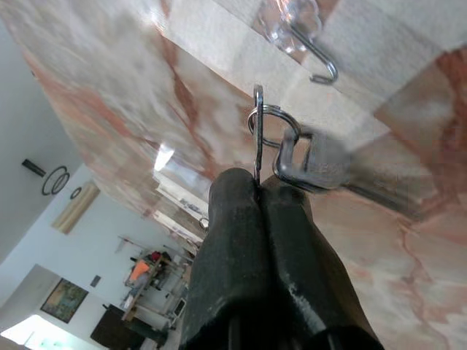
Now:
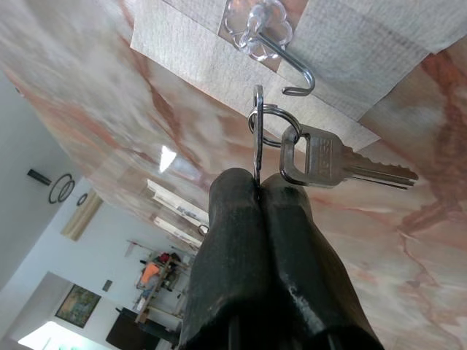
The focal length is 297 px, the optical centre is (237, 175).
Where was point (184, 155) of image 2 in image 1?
[196, 145]
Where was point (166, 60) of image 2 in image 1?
[195, 49]
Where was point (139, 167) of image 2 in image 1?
[148, 157]
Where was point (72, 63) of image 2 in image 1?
[98, 49]
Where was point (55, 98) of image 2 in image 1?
[72, 84]
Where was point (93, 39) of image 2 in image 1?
[125, 25]
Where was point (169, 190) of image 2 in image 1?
[175, 181]
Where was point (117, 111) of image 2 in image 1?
[135, 98]
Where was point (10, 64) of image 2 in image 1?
[31, 47]
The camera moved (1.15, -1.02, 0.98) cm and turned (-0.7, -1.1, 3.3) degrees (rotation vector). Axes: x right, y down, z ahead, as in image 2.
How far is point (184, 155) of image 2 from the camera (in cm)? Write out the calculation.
In image 1: (196, 145)
Lens distortion: small
Corrected for the turn = (196, 145) rotated by (0.7, 1.1, -3.3) degrees = (200, 144)
Shift in x = 200 - 184 = 16 px
Pixels from centre = 200 - 237 = -37 px
Depth = (focal length · move right - pixels from centre · move ahead) / shift = (297 · 1.15 - (-37) · 0.98) / 16 = (341.55 - (-36.26)) / 16 = 377.81 / 16 = 23.6 cm
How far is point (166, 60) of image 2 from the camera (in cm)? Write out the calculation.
In image 1: (195, 49)
Lens distortion: small
Corrected for the turn = (195, 49) rotated by (0.7, 1.1, -3.3) degrees = (193, 48)
Shift in x = 193 - 166 = 27 px
Pixels from centre = 193 - 237 = -44 px
Depth = (focal length · move right - pixels from centre · move ahead) / shift = (297 · 1.15 - (-44) · 0.98) / 27 = (341.55 - (-43.12)) / 27 = 384.67 / 27 = 14.2 cm
